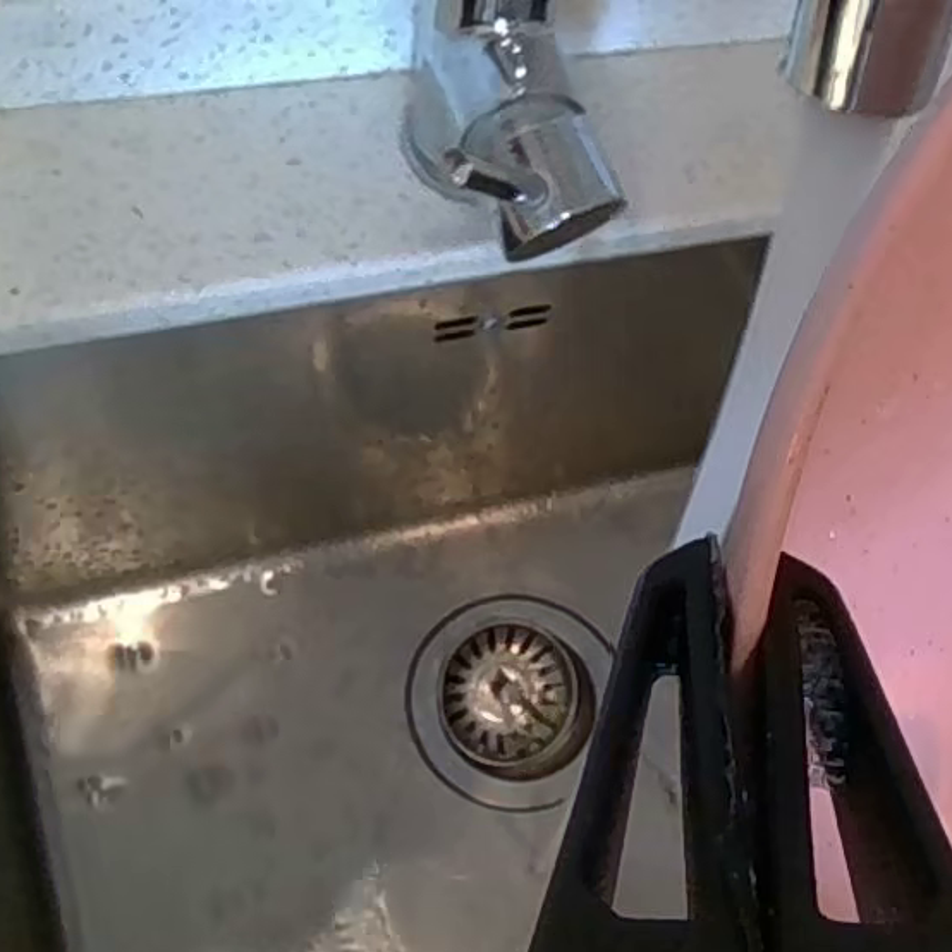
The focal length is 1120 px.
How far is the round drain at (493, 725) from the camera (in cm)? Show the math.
True size ≈ 11.8 cm
Edge pixels: (472, 800), (529, 598)
Size in pixels = √((529 - 472)² + (800 - 598)²) = 210 px
Distance = focal length × true size / size in pixels = 1120 × 11.8 / 210 = 62.9 cm
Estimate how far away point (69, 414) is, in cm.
43.4
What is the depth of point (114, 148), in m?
0.42
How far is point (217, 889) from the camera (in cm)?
54.0
